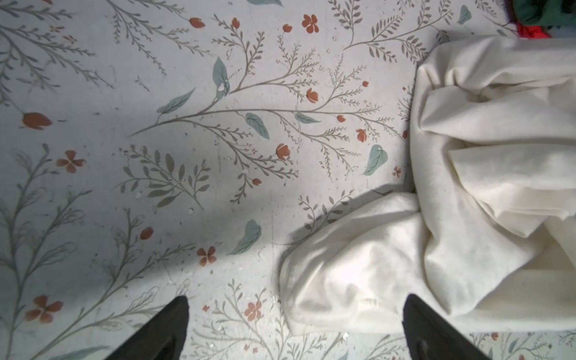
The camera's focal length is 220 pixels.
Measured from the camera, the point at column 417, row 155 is 0.20 meters away.
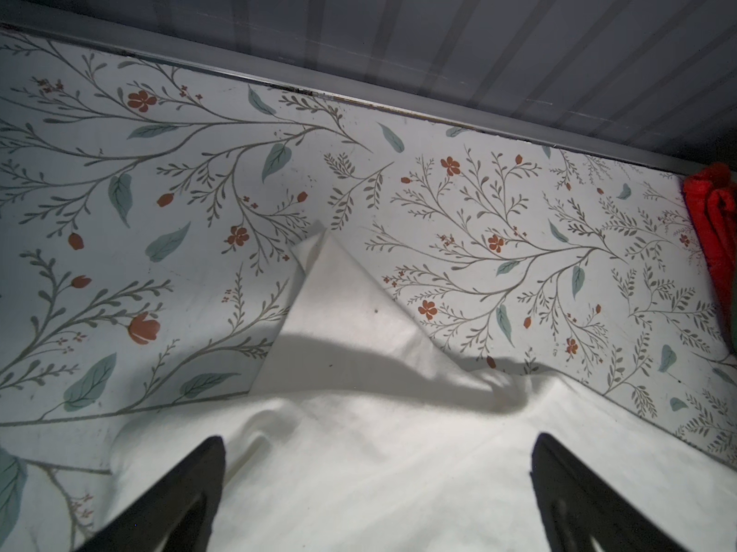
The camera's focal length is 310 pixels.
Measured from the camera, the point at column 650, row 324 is 0.30 meters away.
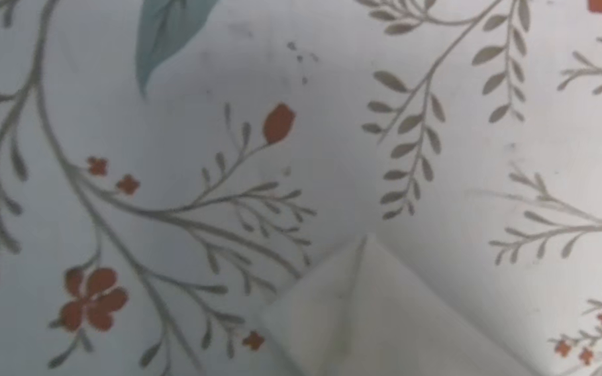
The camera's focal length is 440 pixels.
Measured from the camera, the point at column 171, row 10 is 0.11 meters away.
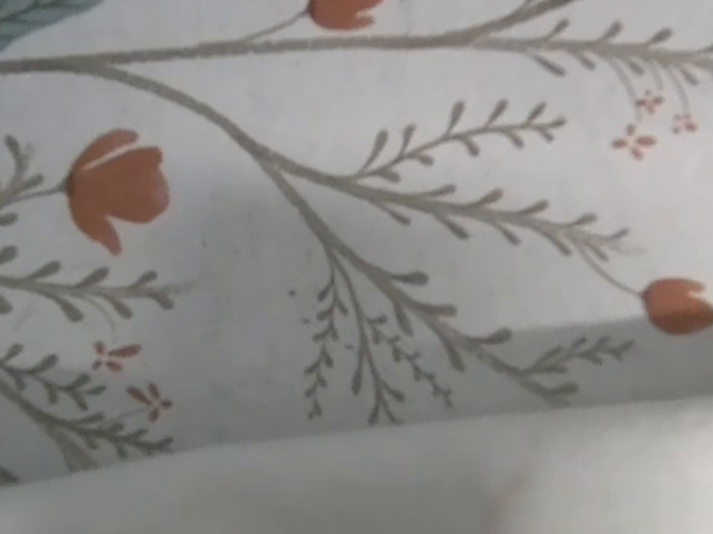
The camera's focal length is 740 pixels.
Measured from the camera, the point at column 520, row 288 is 0.11 meters away.
